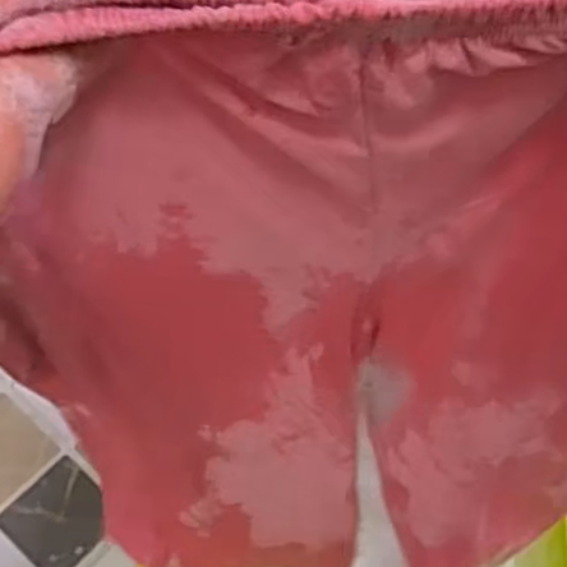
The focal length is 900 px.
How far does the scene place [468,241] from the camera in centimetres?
43.1

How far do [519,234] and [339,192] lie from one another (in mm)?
99

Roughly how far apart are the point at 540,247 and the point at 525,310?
1.96 inches

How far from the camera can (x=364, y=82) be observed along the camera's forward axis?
0.31 metres

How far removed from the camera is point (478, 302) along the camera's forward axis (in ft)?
1.52

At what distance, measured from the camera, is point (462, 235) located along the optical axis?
0.42 meters

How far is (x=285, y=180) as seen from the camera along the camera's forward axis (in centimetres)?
38.6

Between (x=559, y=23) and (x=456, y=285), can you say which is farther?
(x=456, y=285)

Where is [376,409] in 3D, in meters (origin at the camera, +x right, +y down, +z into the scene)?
(0.059, 0.079, 0.559)

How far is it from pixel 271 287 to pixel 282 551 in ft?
0.98

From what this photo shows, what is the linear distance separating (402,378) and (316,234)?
0.509ft

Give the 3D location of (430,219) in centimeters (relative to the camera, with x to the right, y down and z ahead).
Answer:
(6.9, -3.0, 41.2)

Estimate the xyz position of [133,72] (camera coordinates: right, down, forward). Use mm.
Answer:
(-50, -71, 311)

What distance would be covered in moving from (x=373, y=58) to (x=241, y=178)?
0.324 ft

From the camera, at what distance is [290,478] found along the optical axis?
581 mm

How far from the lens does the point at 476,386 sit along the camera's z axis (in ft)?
1.74

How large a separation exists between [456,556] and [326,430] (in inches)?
7.66

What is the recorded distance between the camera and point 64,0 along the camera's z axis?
0.28 metres

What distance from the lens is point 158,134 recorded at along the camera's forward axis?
0.34m
